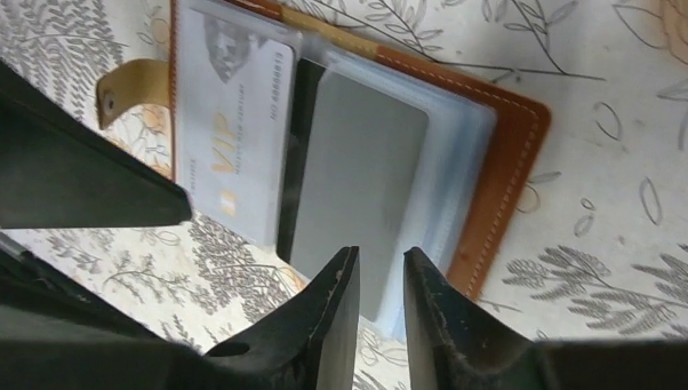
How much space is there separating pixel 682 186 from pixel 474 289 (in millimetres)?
73

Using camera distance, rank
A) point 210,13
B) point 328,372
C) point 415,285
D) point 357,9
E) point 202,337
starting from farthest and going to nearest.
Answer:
point 202,337, point 210,13, point 357,9, point 415,285, point 328,372

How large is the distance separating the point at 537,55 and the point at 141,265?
0.266 metres

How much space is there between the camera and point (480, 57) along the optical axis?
14.2cm

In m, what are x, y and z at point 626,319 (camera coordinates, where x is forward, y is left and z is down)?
(0.141, -0.085, 0.037)

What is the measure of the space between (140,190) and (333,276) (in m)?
0.081

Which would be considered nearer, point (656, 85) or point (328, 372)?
point (328, 372)

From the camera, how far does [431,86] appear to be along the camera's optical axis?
0.148 meters

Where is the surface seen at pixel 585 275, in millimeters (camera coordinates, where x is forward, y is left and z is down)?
(144, -73, 24)

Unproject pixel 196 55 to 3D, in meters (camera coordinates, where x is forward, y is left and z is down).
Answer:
(0.196, 0.057, -0.054)

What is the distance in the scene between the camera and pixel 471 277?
0.166 metres

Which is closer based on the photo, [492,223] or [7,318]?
[7,318]

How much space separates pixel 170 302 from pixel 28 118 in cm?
18.2

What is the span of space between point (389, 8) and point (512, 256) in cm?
8.8

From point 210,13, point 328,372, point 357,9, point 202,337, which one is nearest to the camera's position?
point 328,372

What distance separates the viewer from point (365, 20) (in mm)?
161

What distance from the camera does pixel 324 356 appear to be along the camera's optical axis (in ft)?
0.248

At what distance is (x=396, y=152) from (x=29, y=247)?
1.242 feet

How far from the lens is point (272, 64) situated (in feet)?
0.575

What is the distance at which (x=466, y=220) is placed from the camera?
0.516 feet

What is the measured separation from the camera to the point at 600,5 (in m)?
0.118

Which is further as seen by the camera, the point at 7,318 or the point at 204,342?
the point at 204,342

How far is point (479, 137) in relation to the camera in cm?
14.2
